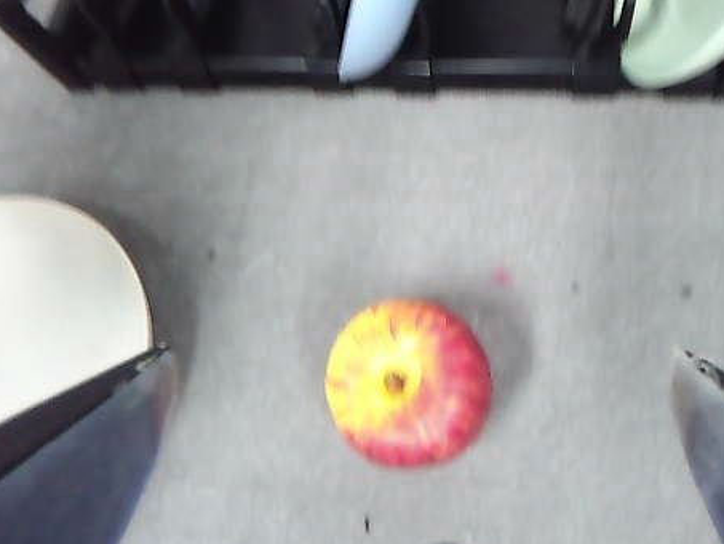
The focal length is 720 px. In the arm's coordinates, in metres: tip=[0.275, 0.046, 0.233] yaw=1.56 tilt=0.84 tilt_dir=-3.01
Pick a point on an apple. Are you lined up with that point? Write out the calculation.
Apple: at (406, 381)
Spot straight below the gripper: (504, 497)
Offset right in the picture ~ -0.034 m
Offset up in the picture ~ 0.037 m
Picture right, in the arm's axes = (cos(yaw), sin(yaw)) = (cos(1.56), sin(1.56)) = (0.011, 1.000)
Picture up, in the arm's axes = (-sin(yaw), cos(yaw)) = (-1.000, 0.011)
Move = offset right * picture right + offset up * picture up = -0.034 * (0.011, 1.000) + 0.037 * (-1.000, 0.011) = (-0.037, -0.034) m
Target = tip + move = (0.275, 0.046) + (-0.037, -0.034) = (0.238, 0.012) m
Distance to move = sqrt((-0.037)**2 + (-0.034)**2) = 0.050 m
Lined up (within 0.02 m)? 0.050 >= 0.02, so no
